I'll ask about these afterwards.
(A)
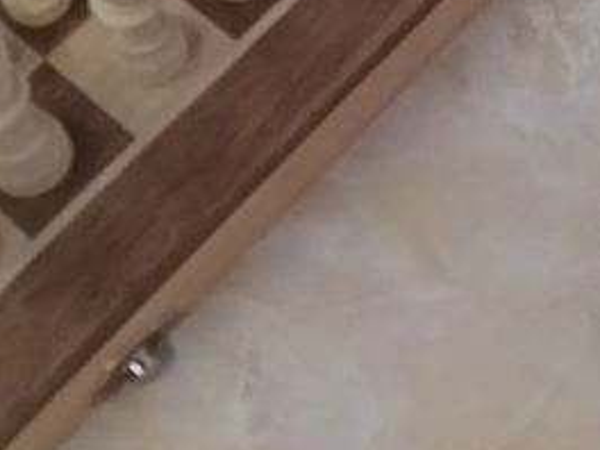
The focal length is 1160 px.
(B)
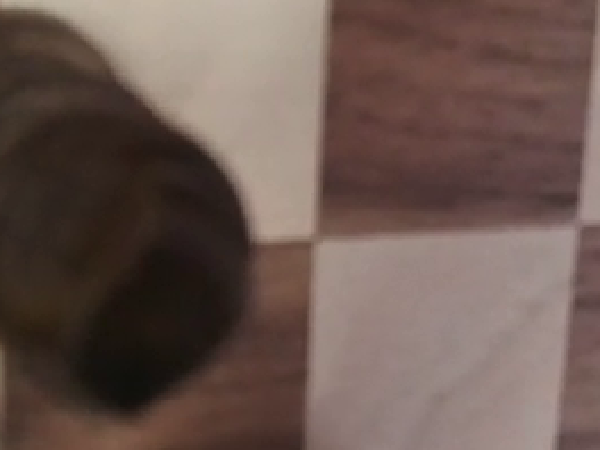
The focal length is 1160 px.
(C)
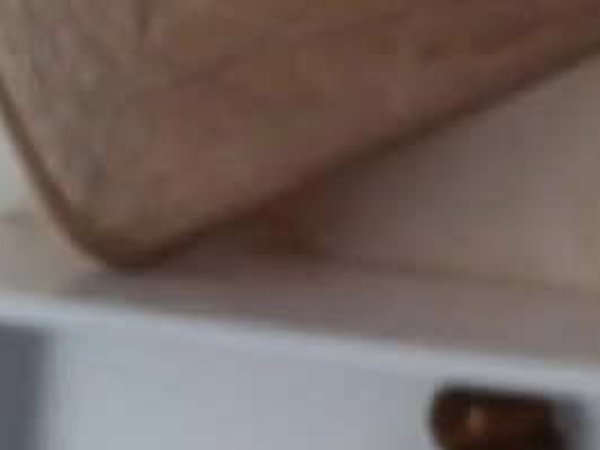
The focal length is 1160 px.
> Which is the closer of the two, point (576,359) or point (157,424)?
Point (576,359).
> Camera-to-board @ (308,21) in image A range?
Approx. 0.251 m.
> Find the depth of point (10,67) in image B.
Approx. 0.078 m.
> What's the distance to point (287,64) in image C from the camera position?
Approx. 0.084 m.
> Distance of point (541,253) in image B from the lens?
Approx. 0.124 m.
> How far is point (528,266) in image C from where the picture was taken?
Approx. 0.109 m.
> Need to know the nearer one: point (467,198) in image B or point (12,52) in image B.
Point (12,52) in image B.
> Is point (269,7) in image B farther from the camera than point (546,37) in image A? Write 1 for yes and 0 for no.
0
